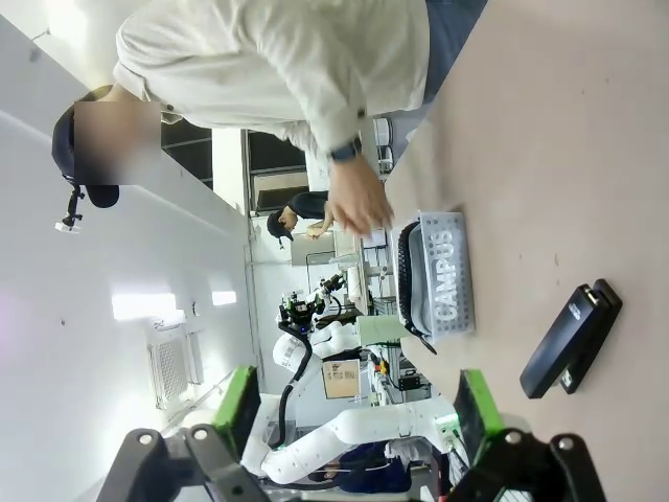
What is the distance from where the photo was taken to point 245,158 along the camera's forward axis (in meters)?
5.944

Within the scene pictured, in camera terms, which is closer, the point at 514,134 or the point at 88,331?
the point at 514,134

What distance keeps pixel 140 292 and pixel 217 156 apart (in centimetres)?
382.2

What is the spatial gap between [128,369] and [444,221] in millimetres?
2499

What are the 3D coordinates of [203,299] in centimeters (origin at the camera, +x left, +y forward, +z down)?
(139.8, 384.7, 44.0)

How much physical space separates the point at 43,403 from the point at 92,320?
0.670 meters

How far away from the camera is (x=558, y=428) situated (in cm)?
32.1

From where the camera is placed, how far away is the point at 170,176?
10.961 feet

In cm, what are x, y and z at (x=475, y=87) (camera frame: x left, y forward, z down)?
(-19.2, 45.8, -23.4)

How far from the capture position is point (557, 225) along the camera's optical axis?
0.318 meters

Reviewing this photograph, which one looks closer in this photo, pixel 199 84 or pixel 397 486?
pixel 199 84

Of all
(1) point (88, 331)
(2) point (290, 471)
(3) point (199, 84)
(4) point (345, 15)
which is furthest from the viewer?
(1) point (88, 331)

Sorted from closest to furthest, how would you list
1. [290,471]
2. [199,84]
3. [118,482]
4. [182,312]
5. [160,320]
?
[118,482] < [199,84] < [290,471] < [160,320] < [182,312]

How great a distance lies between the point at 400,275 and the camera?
620 mm

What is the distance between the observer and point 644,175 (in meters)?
0.193

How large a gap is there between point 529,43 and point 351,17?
0.389 metres

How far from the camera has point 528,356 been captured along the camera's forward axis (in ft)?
1.289

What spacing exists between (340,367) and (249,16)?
111.58 inches

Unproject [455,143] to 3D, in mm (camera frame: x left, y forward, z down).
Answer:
(-195, 575, -186)

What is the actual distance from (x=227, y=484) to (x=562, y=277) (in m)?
0.344

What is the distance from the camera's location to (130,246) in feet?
8.321

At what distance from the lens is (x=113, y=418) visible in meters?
1.984
